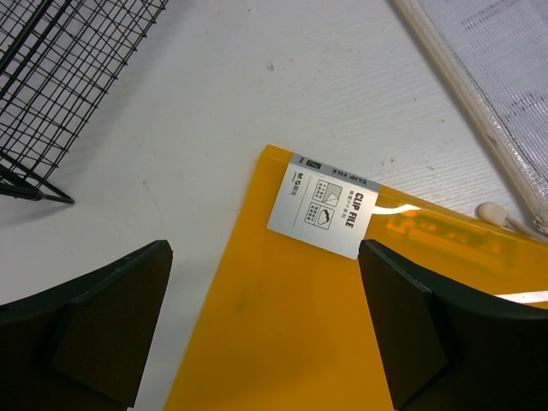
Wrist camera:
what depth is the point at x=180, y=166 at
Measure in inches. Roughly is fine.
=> 11 in.
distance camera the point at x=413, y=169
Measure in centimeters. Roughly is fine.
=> The depth is 26 cm.
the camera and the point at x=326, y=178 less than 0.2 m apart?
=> no
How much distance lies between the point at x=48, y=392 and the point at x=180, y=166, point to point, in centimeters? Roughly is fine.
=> Estimated: 22 cm.
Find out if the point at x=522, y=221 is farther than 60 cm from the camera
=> no
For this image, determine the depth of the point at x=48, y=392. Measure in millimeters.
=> It's about 74 mm away.
